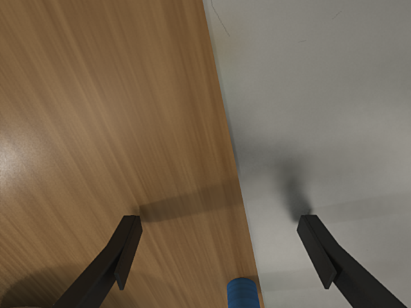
Question: the camera and the surface at (115, 112) more than 20 centimetres apart?
Answer: no

Question: the camera and the surface at (353, 21) more than 5 centimetres apart?
Answer: yes

Question: the camera and the surface at (46, 169) more than 20 centimetres apart?
Answer: no

